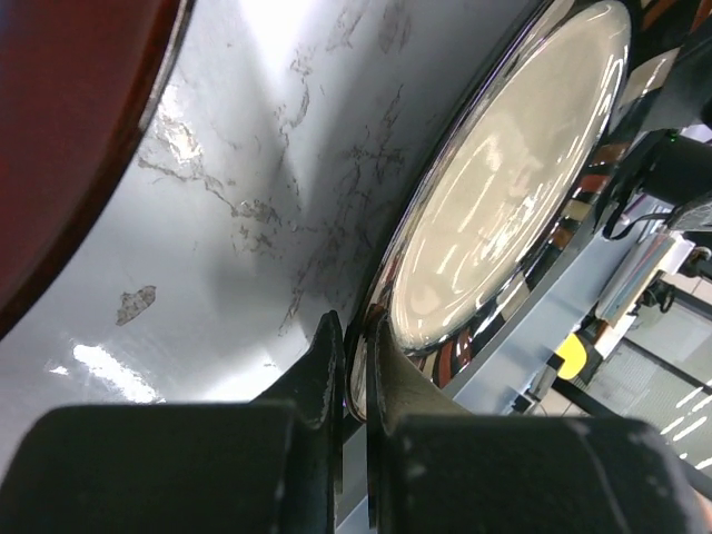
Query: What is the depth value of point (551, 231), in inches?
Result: Close to 10.2 in.
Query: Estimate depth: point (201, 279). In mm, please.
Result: Roughly 109 mm from the viewpoint.
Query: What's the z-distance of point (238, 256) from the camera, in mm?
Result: Its depth is about 114 mm.
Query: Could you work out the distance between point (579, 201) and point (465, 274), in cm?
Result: 10.6 cm or so.
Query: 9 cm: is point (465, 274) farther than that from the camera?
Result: yep
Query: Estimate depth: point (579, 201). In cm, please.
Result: I'd say 26.3 cm.
